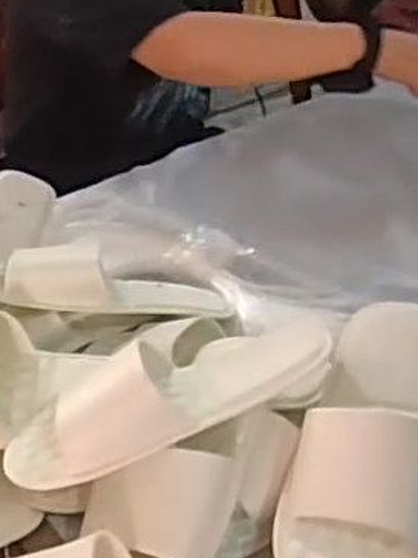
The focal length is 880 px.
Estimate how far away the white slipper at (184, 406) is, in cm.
66.4
